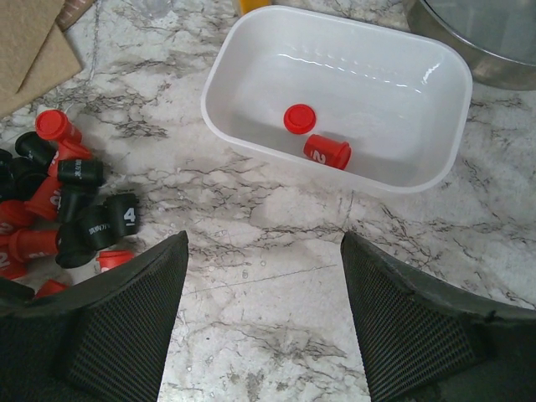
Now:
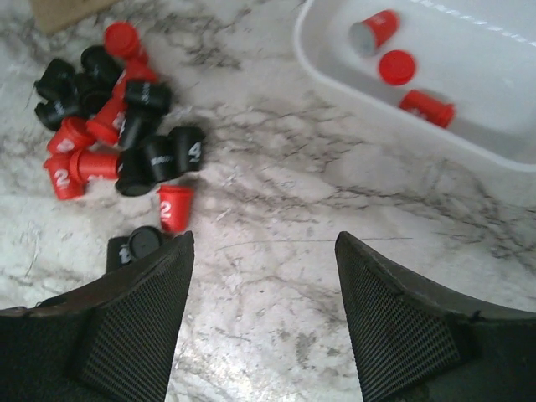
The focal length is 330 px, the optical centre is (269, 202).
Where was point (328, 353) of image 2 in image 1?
[277, 388]
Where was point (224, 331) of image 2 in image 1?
[177, 384]
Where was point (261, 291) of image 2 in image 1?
[207, 338]
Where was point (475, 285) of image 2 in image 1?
hidden
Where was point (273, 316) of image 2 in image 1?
[221, 361]
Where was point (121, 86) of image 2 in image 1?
[55, 166]
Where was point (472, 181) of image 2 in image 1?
[379, 205]
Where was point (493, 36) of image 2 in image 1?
[374, 83]
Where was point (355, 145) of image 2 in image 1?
[274, 189]
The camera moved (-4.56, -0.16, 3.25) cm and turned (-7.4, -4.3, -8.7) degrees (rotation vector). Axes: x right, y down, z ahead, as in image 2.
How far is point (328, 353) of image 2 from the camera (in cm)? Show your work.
In image 1: (277, 388)
Lens distortion: small
Without the rotation = (277, 388) rotated by (7.4, 4.3, 8.7) degrees = (277, 337)
Shift in x = 277 − 328 = -51 px
Pixels from centre = 277 − 269 = 8 px
Depth = (focal length × move right − pixels from centre × move ahead) ÷ shift = (330 × (-4.56) − 8 × 3.25) ÷ (-51) = (-1504.8 − 26) ÷ (-51) = -1530.8 ÷ (-51) = 30.0 cm
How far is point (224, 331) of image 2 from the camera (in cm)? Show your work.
In image 1: (177, 384)
Lens distortion: small
Without the rotation = (177, 384) rotated by (7.4, 4.3, 8.7) degrees = (186, 316)
Shift in x = 186 − 224 = -38 px
Pixels from centre = 186 − 269 = -83 px
Depth = (focal length × move right − pixels from centre × move ahead) ÷ shift = (330 × (-4.56) − (-83) × 3.25) ÷ (-38) = (-1504.8 − (-269.75)) ÷ (-38) = -1235.05 ÷ (-38) = 32.5 cm
